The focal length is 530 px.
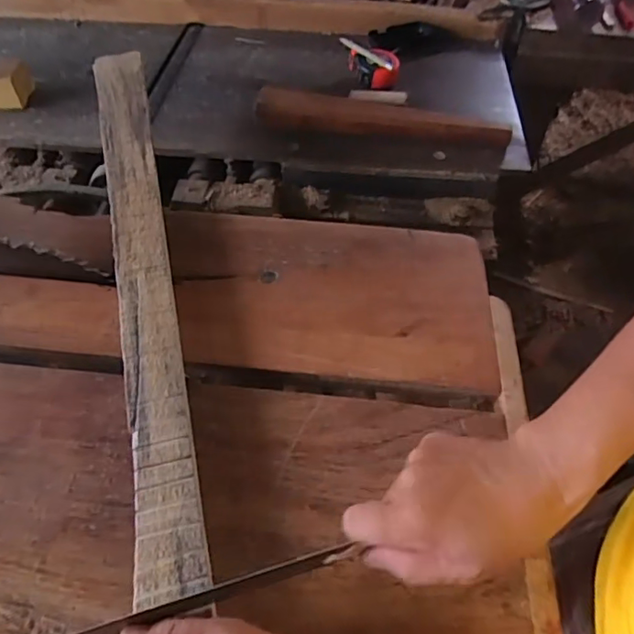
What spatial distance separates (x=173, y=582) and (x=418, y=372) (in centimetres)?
23.0

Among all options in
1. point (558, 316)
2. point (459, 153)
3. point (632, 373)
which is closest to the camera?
point (632, 373)

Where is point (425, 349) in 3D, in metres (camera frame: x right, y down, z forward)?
(0.092, 0.025, 0.458)

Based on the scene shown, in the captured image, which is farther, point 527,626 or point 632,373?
point 527,626

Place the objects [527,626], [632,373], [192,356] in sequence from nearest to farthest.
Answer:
[632,373]
[527,626]
[192,356]

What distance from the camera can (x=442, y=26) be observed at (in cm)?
88.2

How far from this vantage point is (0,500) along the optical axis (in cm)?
39.2

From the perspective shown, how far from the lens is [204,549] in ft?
1.163

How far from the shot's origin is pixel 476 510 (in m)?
0.319

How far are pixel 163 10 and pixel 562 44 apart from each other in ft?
3.181

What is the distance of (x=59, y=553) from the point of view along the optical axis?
372 mm

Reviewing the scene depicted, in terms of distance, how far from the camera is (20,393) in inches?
17.33

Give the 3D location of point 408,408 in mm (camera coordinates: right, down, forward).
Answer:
(71, 69, 429)

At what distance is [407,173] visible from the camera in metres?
0.706

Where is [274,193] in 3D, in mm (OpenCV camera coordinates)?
(-58, -169, 708)

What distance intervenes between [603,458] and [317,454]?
0.189 m

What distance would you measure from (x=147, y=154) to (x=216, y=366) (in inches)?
10.59

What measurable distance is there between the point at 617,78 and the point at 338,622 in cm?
143.8

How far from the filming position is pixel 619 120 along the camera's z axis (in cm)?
207.9

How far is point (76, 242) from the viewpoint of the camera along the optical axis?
53.1 cm

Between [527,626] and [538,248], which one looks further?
[538,248]

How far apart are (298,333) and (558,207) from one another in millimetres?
1570

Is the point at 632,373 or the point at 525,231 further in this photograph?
the point at 525,231
